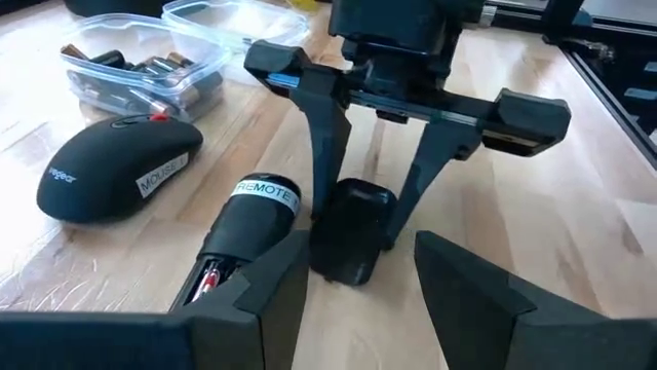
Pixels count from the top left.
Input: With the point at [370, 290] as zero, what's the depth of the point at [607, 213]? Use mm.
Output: about 58 mm
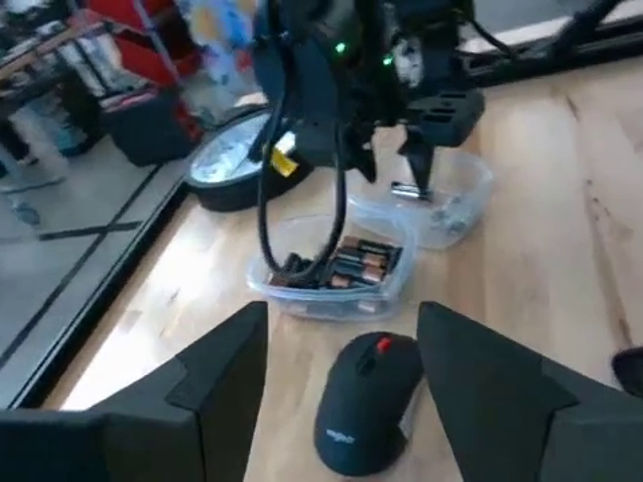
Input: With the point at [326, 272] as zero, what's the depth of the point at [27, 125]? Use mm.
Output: about 3147 mm
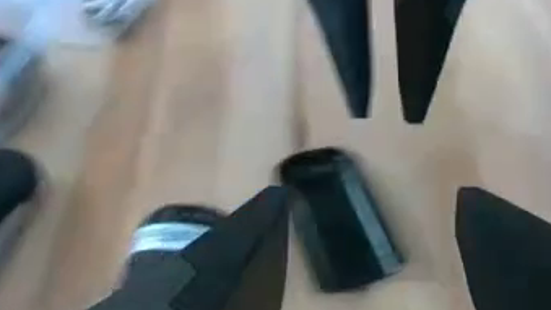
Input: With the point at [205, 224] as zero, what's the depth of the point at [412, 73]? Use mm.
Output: about -47 mm
